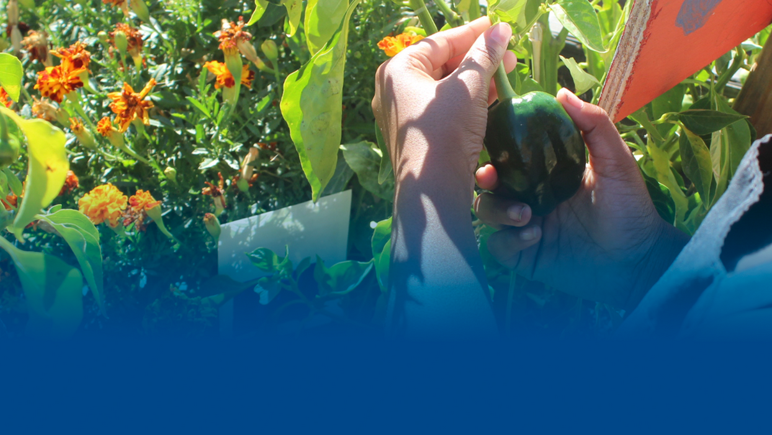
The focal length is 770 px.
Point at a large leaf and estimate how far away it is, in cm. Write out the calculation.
Pixel: (39, 168)
Endpoints: (21, 237), (44, 120)
Size in pixels = √((44 − 21)² + (237 − 120)²) = 119 px
Actual size ≈ 8.5 cm
Distance = focal length × actual size / size in pixels = 770 × 8.5 / 119 = 55.0 cm
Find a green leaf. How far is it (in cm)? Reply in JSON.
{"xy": [43, 289], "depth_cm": 57.9}
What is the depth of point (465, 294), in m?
0.84
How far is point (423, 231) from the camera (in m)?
0.87
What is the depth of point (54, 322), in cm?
58.5
